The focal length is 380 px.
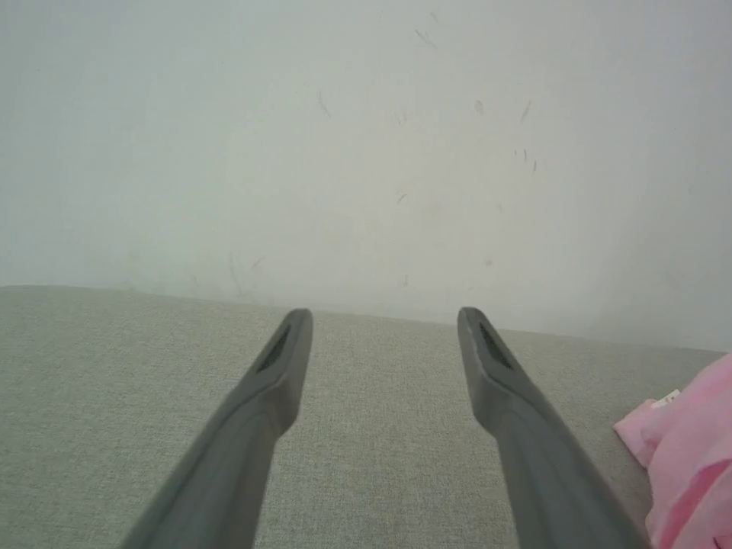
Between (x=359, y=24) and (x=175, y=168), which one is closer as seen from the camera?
(x=359, y=24)

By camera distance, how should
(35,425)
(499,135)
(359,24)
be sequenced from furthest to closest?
(499,135) → (359,24) → (35,425)

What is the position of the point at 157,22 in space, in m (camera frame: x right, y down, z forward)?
(-0.248, -0.299, 0.446)

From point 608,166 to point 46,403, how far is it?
0.66 m

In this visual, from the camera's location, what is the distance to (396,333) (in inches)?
16.33

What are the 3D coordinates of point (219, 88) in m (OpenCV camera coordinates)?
(-0.183, -0.234, 0.476)

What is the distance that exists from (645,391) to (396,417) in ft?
0.87

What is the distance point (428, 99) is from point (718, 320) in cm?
65.8

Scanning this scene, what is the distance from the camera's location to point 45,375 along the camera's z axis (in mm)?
306

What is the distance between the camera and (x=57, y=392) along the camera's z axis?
0.29m

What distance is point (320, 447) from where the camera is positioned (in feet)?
0.85

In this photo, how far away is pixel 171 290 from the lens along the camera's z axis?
60.8 cm

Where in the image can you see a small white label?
[667,398]

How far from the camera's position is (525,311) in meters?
0.61

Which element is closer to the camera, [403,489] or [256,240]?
[403,489]

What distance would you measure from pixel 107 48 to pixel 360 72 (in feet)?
1.01

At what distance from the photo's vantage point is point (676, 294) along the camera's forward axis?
592 mm

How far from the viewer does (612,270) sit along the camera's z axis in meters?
0.57
